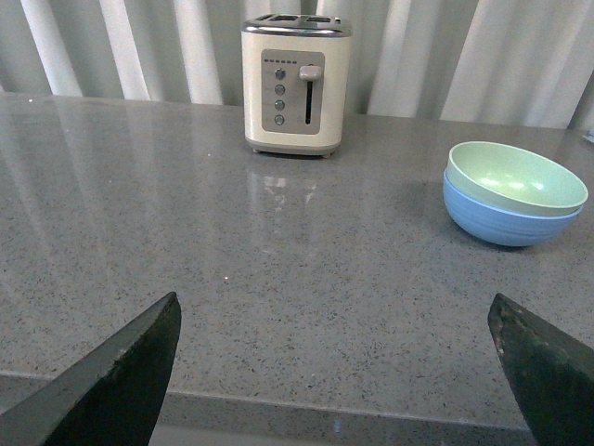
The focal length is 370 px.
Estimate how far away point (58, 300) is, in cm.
30.4
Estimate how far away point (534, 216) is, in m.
0.34
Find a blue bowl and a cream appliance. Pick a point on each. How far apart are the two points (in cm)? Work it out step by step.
Blue bowl: at (499, 227), depth ~ 36.0 cm
Cream appliance: at (295, 55), depth ~ 48.1 cm
Offset in the image plane ~ 30.0 cm
Depth offset = 48.1 - 36.0 = 12.1 cm
Distance = sqrt(offset in the image plane**2 + depth offset**2) = sqrt(30.0**2 + 12.1**2) = 32.3 cm
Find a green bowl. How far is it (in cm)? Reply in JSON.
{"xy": [510, 178], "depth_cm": 43.8}
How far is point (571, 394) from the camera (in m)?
0.07
